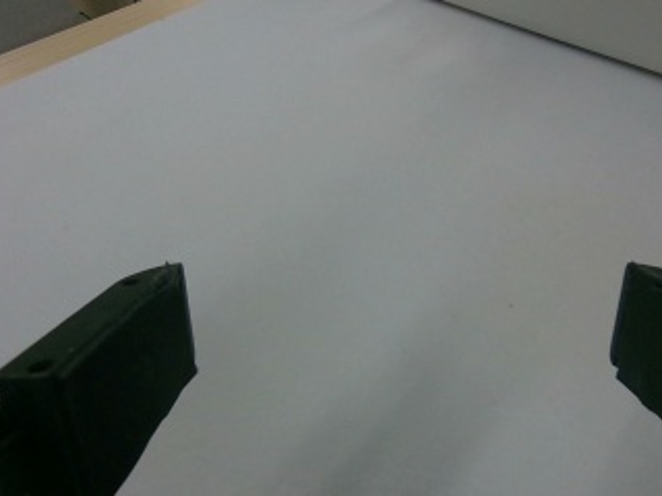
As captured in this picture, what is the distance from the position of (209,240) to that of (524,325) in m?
0.154

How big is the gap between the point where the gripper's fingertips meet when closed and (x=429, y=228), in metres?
0.117

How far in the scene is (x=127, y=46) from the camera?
14.07 inches

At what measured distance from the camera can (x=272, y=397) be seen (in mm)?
177

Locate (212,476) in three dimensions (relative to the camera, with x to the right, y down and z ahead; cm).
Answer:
(-4.1, 8.0, 16.1)

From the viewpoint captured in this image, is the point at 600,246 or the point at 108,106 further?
the point at 108,106

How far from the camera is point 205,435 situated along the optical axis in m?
0.170

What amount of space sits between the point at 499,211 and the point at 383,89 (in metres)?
0.127

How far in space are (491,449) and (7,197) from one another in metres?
0.272

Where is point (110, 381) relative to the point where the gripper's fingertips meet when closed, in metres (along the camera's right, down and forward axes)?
(-0.052, 0.013, -0.041)

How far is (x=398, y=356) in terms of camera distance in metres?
0.183

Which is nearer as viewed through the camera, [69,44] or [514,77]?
[514,77]

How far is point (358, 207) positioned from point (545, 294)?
0.101 metres

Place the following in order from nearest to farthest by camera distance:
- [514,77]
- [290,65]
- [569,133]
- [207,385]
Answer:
[207,385]
[569,133]
[514,77]
[290,65]

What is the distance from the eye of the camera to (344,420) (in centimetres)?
16.9

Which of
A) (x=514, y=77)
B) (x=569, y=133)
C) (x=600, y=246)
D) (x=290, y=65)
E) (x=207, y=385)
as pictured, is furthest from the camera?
(x=290, y=65)

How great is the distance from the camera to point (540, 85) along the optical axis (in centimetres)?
29.3

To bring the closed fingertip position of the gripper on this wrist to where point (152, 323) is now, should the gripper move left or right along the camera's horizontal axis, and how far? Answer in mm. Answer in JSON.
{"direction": "left", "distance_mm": 50}

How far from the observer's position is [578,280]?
19.8 centimetres

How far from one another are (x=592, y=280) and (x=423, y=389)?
0.097 metres

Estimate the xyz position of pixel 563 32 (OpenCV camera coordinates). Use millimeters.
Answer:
(167, -156, 309)

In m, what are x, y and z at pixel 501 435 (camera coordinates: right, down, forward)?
(0.063, 0.069, 0.160)

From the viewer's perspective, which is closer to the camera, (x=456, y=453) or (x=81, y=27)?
(x=456, y=453)

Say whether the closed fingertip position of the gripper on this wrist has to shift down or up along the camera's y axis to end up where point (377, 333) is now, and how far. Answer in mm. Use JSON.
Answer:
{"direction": "down", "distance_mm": 29}

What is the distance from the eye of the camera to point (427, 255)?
21.4 centimetres

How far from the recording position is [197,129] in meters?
0.288

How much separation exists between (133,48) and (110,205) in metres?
0.171
